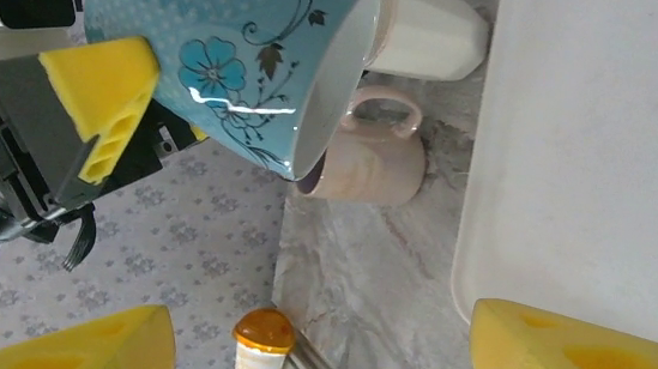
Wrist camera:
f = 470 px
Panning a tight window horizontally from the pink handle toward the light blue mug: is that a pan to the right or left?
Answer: left
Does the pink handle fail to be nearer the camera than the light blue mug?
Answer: yes
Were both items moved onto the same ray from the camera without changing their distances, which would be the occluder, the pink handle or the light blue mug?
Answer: the light blue mug
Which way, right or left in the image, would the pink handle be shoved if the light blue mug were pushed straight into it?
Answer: right
